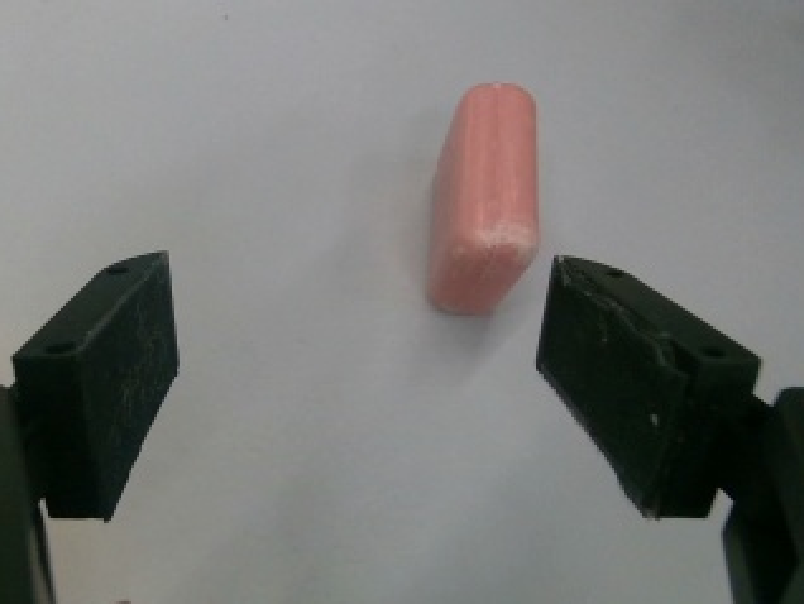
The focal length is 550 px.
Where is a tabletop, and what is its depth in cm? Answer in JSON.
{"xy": [294, 114], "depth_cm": 26.6}
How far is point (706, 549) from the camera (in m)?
0.188
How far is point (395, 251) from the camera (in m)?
0.235
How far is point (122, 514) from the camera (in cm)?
19.2
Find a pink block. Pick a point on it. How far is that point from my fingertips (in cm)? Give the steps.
Where the fingertips would meet: at (348, 279), depth ≈ 10.8 cm
Pink block: at (484, 195), depth ≈ 18.4 cm
Forward = object depth - fingertip depth = 18.4 - 10.8 = 7.6 cm
Right of the fingertips ≈ 4.9 cm
Down from the fingertips ≈ -3.2 cm
Total distance = sqrt(forward^2 + right^2 + down^2) = sqrt(7.6^2 + 4.9^2 + (-3.2)^2) = 9.6 cm
